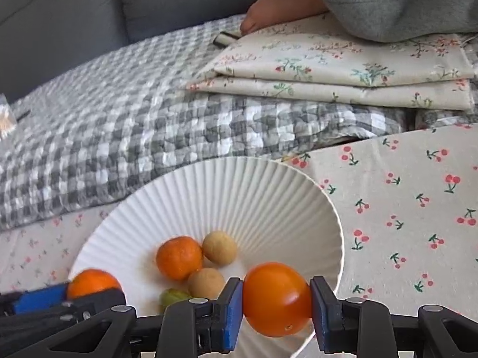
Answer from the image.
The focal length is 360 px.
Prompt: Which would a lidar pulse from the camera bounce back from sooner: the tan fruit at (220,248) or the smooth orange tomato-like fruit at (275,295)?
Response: The smooth orange tomato-like fruit

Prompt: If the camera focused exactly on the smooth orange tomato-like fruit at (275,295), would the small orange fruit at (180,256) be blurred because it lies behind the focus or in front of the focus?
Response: Behind the focus

